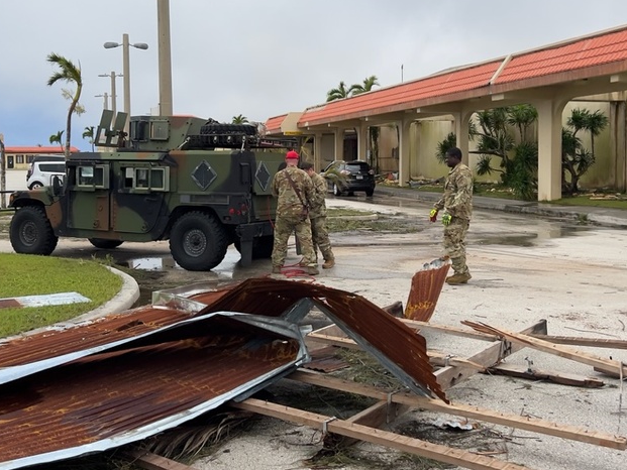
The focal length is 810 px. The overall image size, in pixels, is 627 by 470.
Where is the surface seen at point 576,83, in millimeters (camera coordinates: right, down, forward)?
(7468, -4337, 23303)

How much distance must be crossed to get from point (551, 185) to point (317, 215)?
1649cm

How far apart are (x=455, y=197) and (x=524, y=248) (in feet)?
15.3

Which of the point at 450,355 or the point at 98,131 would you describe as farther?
the point at 98,131

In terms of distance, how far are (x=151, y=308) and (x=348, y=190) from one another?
23882 mm

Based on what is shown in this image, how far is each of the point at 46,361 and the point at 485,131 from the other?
30.3m

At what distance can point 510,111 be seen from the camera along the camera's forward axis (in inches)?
1258

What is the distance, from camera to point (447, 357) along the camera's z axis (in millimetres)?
5184

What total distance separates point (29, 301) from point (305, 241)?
147 inches

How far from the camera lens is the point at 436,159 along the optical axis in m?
40.0

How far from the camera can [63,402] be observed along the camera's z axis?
4.19 meters

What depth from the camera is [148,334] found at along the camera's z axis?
467cm

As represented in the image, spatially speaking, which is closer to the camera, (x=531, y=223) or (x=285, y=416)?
(x=285, y=416)

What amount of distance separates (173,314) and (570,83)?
799 inches

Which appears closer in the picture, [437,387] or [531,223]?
[437,387]

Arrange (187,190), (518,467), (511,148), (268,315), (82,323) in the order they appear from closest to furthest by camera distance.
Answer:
(518,467) < (268,315) < (82,323) < (187,190) < (511,148)

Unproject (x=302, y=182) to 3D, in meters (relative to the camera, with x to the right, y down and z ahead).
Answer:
(-0.14, -0.68, 10.35)

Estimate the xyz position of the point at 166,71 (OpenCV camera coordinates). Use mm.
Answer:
(-2573, -2865, 13981)

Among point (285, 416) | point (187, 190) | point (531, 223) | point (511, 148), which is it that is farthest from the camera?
point (511, 148)

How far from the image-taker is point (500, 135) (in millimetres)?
32425

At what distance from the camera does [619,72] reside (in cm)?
1943

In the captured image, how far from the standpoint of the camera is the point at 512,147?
32.0 metres

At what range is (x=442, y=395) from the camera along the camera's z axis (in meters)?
4.40
